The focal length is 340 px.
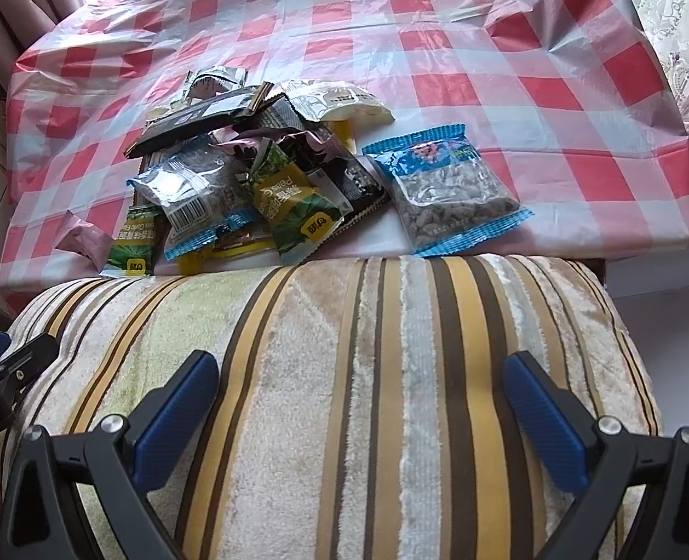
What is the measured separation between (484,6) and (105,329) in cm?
50.4

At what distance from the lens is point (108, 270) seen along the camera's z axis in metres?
0.221

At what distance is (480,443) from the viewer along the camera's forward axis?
0.090m

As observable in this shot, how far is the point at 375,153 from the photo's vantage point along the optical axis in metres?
0.218

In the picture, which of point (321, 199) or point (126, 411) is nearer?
point (126, 411)

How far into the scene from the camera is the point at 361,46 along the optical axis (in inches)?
12.45

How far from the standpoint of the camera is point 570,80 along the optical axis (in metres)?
0.249

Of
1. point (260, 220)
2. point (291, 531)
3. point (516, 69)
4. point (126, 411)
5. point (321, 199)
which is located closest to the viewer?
point (291, 531)

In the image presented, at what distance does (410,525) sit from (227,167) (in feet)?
0.730

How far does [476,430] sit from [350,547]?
5.2 cm

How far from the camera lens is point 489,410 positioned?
0.098 m

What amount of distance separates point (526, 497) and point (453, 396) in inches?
1.69

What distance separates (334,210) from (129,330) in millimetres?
127

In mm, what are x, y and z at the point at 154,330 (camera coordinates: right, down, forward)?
(-86, 24, 134)

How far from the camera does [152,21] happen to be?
1.303ft

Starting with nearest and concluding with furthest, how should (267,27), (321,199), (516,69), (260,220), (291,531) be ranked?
(291,531), (321,199), (260,220), (516,69), (267,27)

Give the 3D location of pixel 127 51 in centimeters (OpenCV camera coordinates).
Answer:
(-37.7, -37.4, 38.4)

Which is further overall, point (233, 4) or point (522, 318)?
point (233, 4)

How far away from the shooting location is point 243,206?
21.3 centimetres

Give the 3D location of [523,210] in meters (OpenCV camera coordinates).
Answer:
(0.113, -0.043, 0.188)

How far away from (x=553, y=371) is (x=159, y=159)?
29.1 centimetres

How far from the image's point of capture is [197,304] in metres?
0.144

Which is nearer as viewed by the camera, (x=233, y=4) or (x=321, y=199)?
(x=321, y=199)
